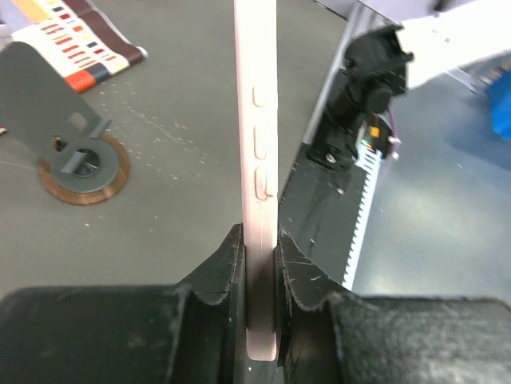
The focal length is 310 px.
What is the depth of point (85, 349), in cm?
3.1
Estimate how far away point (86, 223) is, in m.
0.340
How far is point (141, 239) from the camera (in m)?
0.352
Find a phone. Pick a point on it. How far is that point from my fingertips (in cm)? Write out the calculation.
Where the fingertips would meet: at (261, 232), depth ≈ 14.9 cm
Phone: at (254, 15), depth ≈ 8.5 cm
Ahead = object depth − fingertip depth = 8.5 − 14.9 = -6.4 cm
Right of the fingertips ≈ -0.2 cm
Down from the fingertips ≈ -6.8 cm
Distance = √(ahead² + right² + down²) = √((-6.4)² + (-0.2)² + (-6.8)²) = 9.3 cm
